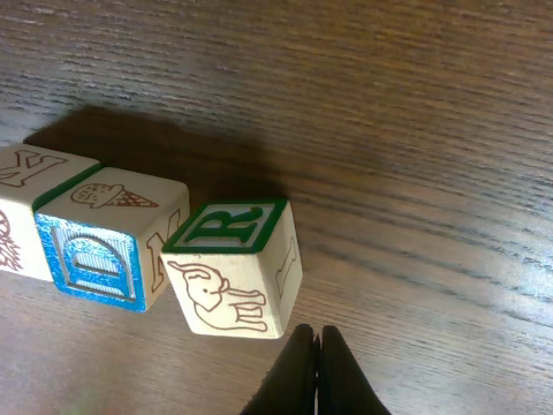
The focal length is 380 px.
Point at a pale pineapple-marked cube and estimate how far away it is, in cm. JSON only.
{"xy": [7, 182], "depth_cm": 10.3}
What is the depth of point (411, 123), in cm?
10.0
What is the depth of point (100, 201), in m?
0.106
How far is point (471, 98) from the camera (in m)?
0.094
